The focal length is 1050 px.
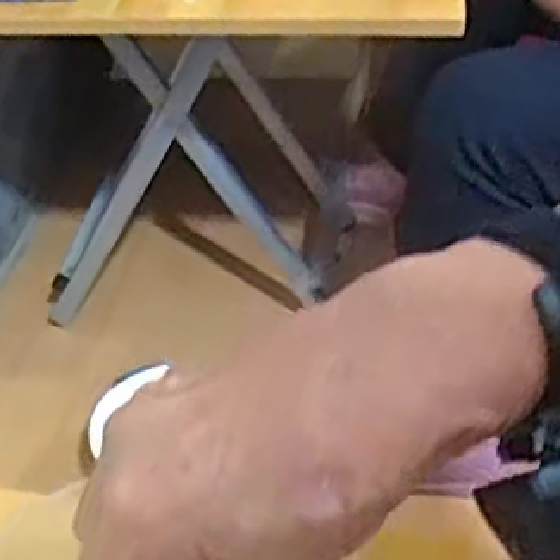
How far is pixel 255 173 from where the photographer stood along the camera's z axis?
1490mm

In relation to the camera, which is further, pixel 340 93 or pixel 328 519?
pixel 340 93

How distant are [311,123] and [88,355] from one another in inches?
17.63

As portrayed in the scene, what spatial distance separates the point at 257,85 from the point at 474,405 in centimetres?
117.1

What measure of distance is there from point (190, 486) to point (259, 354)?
0.146ft

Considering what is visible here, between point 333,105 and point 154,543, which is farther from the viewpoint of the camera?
point 333,105

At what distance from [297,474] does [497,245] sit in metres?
0.093

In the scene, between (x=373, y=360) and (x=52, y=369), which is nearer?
(x=373, y=360)

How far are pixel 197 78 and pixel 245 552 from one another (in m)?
0.879

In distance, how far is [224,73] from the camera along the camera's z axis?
1.407 meters

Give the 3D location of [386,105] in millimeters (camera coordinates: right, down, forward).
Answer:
(147, -241, 1460)

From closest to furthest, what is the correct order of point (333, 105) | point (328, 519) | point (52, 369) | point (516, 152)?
point (328, 519)
point (516, 152)
point (52, 369)
point (333, 105)

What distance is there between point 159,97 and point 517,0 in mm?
418

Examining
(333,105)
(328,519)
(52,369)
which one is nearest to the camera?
(328,519)

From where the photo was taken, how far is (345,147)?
149.4 cm

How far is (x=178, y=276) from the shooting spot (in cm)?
140.5

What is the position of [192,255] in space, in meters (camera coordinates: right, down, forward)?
(-0.122, -0.034, 1.453)

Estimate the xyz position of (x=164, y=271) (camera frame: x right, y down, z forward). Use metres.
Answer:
(-0.155, -0.012, 1.400)

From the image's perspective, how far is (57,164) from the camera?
214.1 cm

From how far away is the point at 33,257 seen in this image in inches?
52.68

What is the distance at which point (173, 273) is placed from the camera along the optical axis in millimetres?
1403

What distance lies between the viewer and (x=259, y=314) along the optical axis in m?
1.362

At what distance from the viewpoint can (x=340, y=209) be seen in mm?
1519
